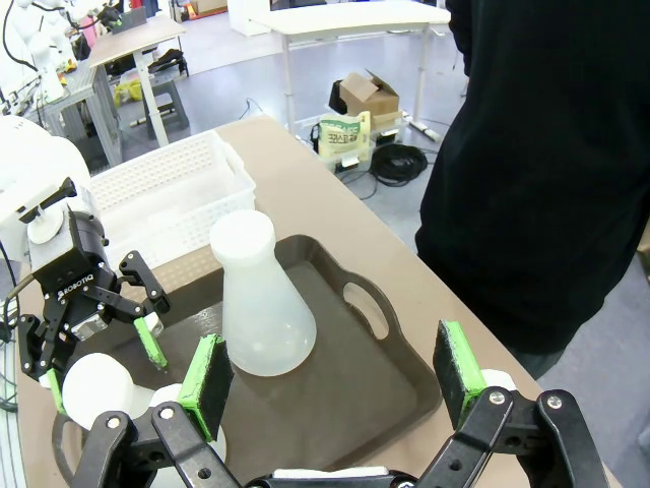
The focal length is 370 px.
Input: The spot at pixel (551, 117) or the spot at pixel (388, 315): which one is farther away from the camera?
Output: spot at pixel (388, 315)
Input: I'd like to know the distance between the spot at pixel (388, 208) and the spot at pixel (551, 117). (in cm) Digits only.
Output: 152.1
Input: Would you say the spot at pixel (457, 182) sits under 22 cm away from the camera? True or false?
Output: false
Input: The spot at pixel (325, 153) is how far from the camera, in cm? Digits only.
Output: 190.0
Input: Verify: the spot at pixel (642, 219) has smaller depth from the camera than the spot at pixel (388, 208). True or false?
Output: true
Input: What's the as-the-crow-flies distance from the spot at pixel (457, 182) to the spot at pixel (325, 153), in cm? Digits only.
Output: 152.4
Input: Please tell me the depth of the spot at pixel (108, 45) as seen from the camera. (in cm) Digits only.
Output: 167.6
